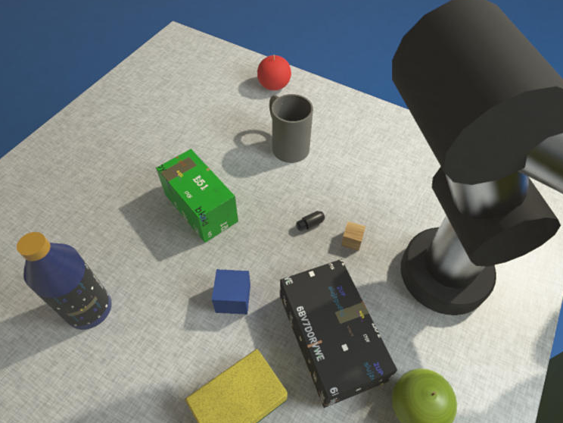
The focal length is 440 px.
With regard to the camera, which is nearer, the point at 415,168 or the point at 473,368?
the point at 473,368

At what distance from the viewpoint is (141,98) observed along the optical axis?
894 millimetres

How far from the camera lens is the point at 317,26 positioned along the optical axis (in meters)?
2.42

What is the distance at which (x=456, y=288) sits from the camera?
62.6 cm

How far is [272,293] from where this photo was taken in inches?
25.87

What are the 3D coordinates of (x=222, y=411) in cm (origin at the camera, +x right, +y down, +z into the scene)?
(-7.1, 23.7, 53.1)

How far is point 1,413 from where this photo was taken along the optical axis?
563mm

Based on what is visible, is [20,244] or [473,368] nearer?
[20,244]

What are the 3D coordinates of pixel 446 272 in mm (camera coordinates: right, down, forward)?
(225, 83, 605)

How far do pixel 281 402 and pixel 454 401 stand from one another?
8.17 inches

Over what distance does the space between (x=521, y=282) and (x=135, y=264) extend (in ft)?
1.93

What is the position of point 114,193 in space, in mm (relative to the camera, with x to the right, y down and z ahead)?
(-283, -30, 759)

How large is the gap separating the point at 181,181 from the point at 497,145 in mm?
473

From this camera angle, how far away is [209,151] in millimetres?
814

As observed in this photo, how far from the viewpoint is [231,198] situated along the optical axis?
670mm

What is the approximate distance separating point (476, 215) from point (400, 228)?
24.8 centimetres

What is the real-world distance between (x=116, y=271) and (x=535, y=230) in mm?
564

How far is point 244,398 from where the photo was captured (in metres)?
0.54

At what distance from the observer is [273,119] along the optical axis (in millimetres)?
741

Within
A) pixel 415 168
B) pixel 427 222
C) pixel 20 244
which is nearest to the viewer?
pixel 20 244

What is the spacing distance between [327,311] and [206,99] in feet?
1.70

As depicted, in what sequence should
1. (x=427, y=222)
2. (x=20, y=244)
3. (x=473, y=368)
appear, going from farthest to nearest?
(x=427, y=222) > (x=473, y=368) > (x=20, y=244)

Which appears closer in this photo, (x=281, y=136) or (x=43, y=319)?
(x=43, y=319)
